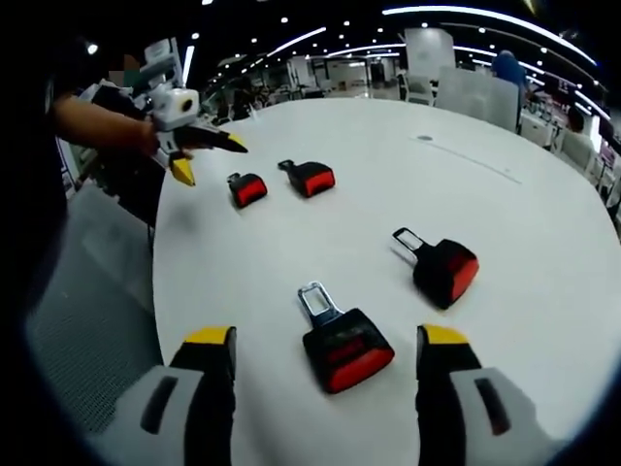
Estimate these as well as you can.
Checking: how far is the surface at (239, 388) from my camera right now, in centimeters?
approx. 11.7 centimeters

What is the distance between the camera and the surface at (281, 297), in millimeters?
approx. 175 millimeters

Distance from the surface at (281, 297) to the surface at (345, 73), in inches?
approx. 266.5 inches

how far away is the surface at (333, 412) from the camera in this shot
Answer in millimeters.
approx. 100 millimeters

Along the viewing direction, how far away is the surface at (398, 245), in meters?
approx. 0.195 meters

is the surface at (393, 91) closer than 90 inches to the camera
nope

